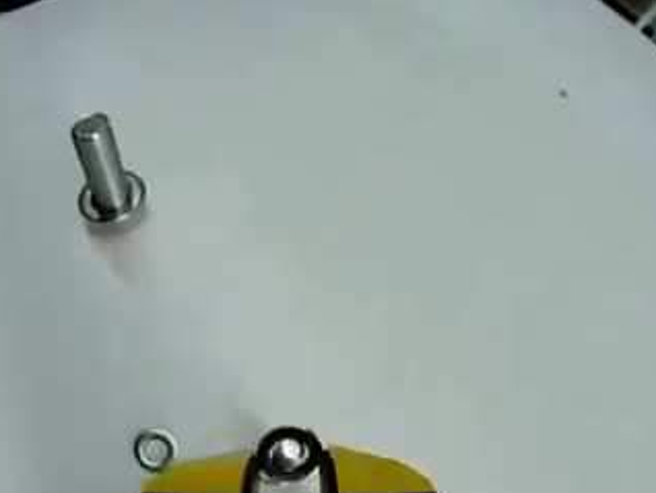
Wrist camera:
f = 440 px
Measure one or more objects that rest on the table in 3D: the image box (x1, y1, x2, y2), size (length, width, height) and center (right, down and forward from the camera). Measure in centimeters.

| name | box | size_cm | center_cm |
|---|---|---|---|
| silver metal bolt | [70, 113, 146, 231] | [3.6, 2.8, 6.9] | [-10.8, -3.2, 19.3] |

